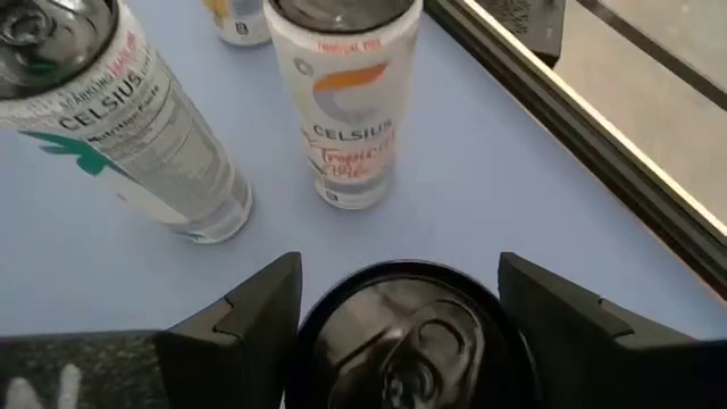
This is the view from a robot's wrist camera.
The lateral and vertical move bringing the gripper in line with the canned beverage @ x=94, y=100 is 9.6 cm to the left and 4.7 cm up.
The gripper-frame move from the fingertips to the can @ x=239, y=17 is 10.9 cm to the left, 9.2 cm up and 21.2 cm forward.
Along the gripper's pointing direction, the canned beverage @ x=94, y=100 lies ahead of the fingertips by 2.2 cm.
